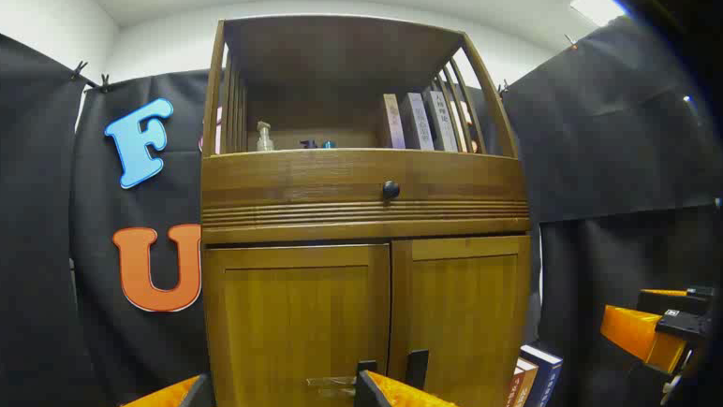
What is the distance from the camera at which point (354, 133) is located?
0.887m

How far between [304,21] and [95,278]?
40.36 inches

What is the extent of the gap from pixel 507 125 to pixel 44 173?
3.941ft

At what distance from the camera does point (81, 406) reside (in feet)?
1.230

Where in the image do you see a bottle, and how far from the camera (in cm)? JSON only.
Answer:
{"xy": [264, 137], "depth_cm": 76.4}

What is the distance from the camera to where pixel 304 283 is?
40.1 cm

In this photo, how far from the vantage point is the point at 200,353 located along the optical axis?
69.6cm

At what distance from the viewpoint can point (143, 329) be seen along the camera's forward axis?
25.82 inches

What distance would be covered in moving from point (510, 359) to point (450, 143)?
22.11 inches

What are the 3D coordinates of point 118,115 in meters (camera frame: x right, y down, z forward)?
(-0.825, -0.411, 0.774)

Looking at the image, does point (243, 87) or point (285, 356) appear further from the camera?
point (243, 87)

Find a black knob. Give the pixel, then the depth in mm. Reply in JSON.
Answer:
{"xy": [391, 189], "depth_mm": 442}

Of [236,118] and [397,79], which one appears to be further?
[397,79]

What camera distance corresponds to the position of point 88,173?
68.3 centimetres

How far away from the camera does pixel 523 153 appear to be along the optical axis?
1235mm

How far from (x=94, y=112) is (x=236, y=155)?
88.3cm

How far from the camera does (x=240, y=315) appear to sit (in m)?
0.372

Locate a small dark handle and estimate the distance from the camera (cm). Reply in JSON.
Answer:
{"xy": [417, 368], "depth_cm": 40.7}

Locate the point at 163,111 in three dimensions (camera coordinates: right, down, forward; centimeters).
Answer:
(-64.9, -39.6, 83.1)

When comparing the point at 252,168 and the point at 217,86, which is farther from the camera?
the point at 217,86
